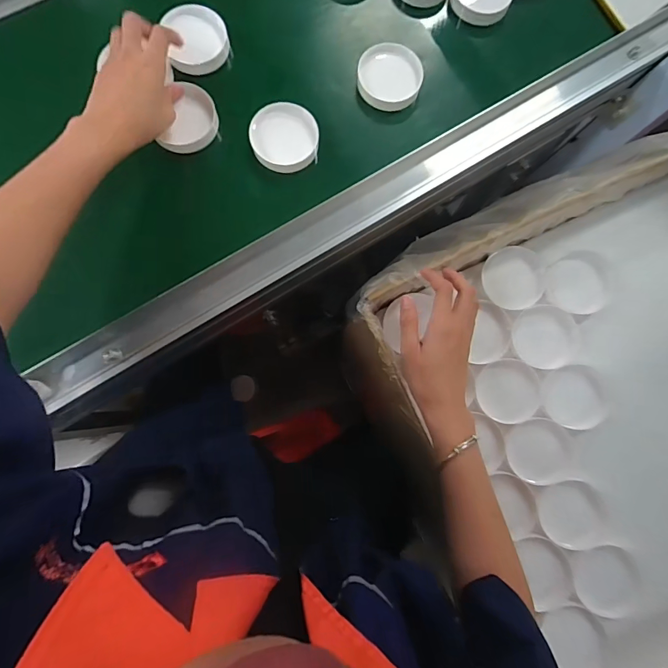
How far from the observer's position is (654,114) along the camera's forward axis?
569 mm

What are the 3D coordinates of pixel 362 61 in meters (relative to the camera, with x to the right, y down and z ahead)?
(0.037, -0.330, 0.499)

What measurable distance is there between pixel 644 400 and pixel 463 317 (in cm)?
38.1

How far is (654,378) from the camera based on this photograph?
55.1cm

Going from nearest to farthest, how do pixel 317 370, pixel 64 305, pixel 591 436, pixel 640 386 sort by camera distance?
1. pixel 64 305
2. pixel 640 386
3. pixel 591 436
4. pixel 317 370

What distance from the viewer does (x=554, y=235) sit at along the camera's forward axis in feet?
1.67

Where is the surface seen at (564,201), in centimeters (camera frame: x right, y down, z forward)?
(25.1, -14.3, 43.3)

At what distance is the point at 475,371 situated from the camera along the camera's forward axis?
1.620ft

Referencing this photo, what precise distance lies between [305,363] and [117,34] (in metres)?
0.76

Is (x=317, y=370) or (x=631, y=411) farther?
(x=317, y=370)

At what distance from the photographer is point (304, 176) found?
1.702 feet

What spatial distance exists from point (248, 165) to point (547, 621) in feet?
2.13

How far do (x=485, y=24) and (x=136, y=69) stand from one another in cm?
42.3

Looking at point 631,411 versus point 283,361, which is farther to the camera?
point 283,361

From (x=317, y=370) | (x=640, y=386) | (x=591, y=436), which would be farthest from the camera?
(x=317, y=370)

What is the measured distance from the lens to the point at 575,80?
499mm

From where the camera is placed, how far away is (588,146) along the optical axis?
2.077ft

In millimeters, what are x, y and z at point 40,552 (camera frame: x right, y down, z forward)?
(-173, 130, 254)

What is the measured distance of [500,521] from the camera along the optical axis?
391 millimetres

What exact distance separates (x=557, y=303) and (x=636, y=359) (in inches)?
7.62

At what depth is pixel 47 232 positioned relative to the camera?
372mm

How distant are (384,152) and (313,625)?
1.574 feet
